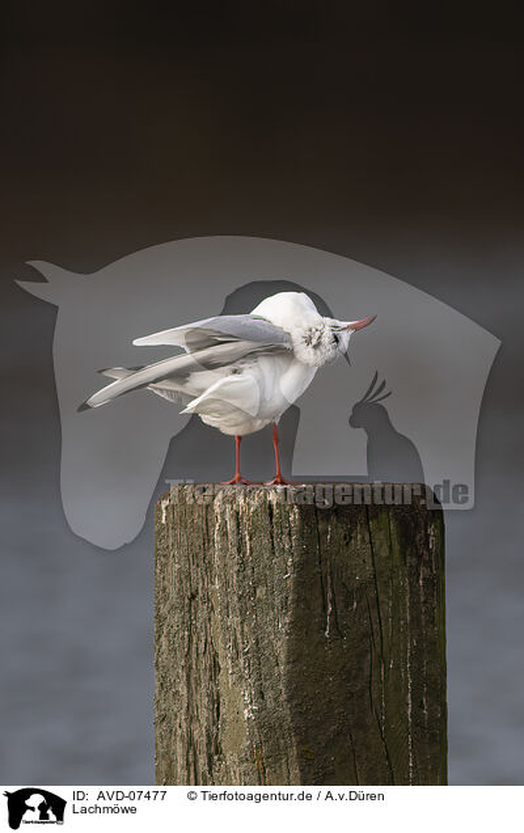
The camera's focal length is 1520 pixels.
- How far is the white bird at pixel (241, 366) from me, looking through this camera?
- I'd say 143.2 cm.
